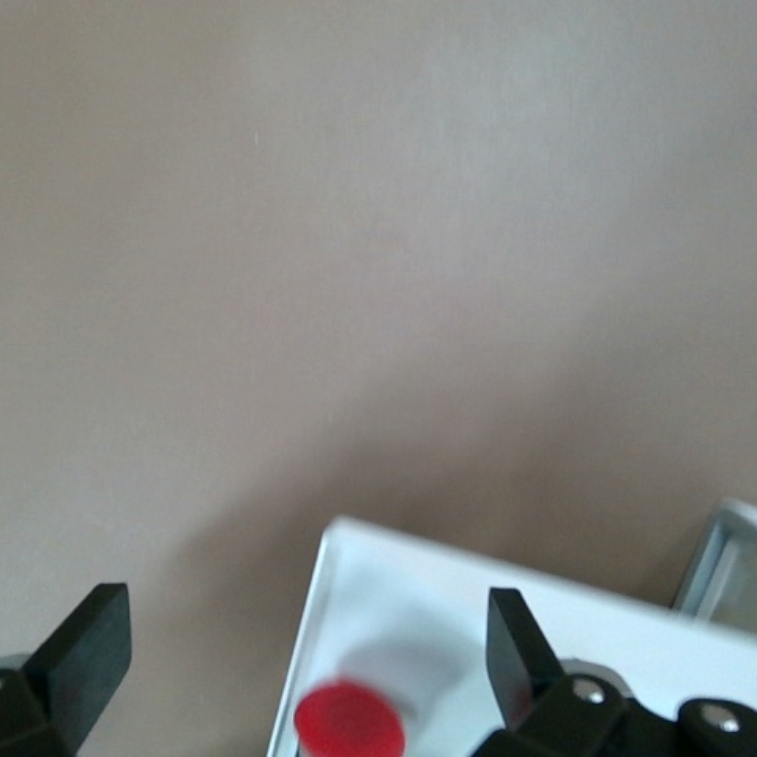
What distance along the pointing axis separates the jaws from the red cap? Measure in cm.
3.2cm
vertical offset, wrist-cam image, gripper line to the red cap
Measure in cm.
down 5.8cm
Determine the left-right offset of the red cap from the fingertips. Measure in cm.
right 1.0cm
